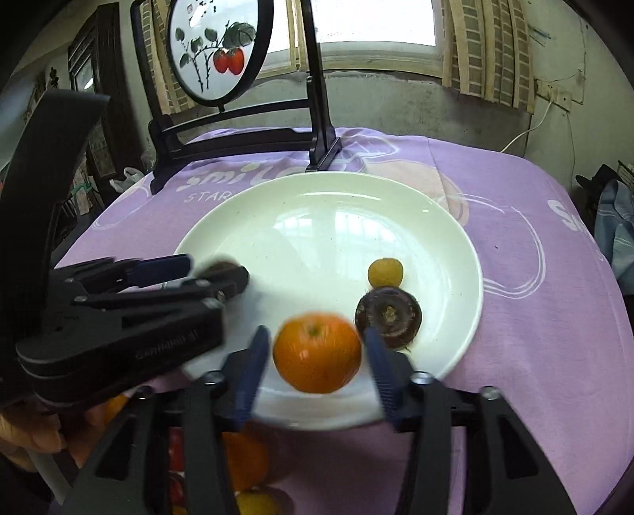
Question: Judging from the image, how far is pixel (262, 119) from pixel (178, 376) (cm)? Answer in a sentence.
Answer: As the crow flies, pixel (262, 119) to pixel (178, 376) is 107.9 cm.

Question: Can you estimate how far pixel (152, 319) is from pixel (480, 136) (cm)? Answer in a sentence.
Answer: As the crow flies, pixel (480, 136) to pixel (152, 319) is 106.9 cm.

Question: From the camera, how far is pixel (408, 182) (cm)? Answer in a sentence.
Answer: Pixel (408, 182) has a depth from the camera of 27.2 cm.

